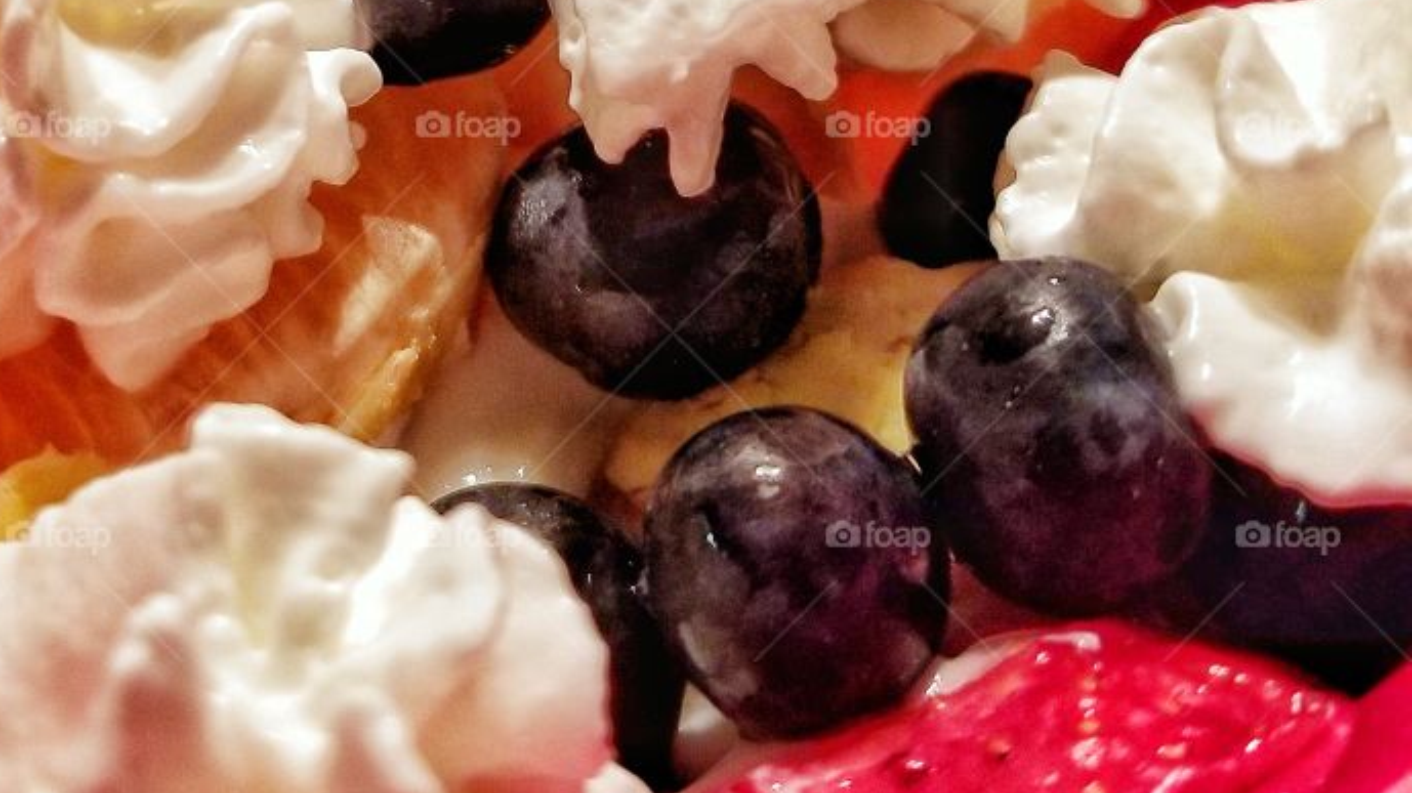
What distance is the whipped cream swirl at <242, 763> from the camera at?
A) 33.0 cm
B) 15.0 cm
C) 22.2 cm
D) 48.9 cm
B
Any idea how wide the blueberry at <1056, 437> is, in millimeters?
17 mm
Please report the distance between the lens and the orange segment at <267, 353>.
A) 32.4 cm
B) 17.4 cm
B
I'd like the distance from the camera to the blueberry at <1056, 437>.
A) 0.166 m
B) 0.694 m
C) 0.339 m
A
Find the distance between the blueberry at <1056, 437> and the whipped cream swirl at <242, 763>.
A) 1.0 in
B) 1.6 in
B
